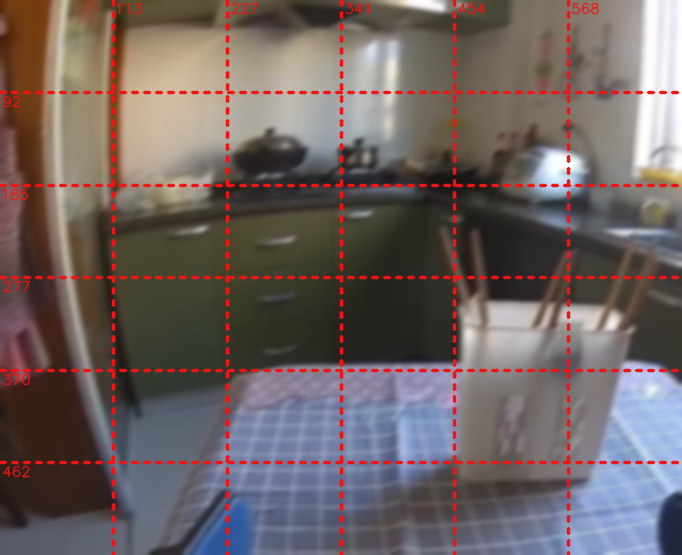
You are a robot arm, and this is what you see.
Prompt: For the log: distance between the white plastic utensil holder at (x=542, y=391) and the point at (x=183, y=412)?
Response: 1778 millimeters

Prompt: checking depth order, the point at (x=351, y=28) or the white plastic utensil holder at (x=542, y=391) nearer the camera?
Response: the white plastic utensil holder at (x=542, y=391)

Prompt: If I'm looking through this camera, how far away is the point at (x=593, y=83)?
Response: 1708 millimeters

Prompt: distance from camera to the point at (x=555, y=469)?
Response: 391 millimeters

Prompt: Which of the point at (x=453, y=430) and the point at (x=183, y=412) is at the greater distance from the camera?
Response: the point at (x=183, y=412)

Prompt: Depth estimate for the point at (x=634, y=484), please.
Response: 370 millimeters

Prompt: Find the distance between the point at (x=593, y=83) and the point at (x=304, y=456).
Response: 1878 millimeters

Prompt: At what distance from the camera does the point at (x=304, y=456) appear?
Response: 467 millimeters

